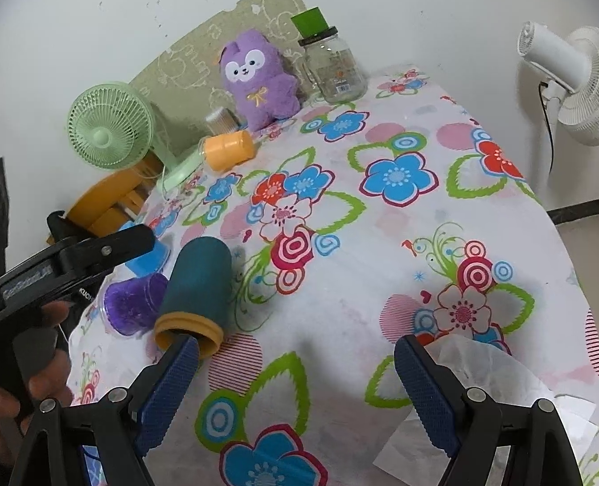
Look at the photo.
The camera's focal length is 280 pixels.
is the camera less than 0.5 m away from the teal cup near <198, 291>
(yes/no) Yes
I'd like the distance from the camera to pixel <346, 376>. About 0.167 m from the camera.
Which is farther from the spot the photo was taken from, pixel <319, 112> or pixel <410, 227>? It's pixel <319, 112>.
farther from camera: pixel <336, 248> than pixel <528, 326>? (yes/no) Yes
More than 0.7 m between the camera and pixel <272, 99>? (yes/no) No
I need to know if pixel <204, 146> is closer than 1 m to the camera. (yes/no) Yes
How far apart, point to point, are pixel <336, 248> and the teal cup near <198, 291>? Somewhere around 0.125 m.
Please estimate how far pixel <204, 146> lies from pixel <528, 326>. Around 0.496 m.
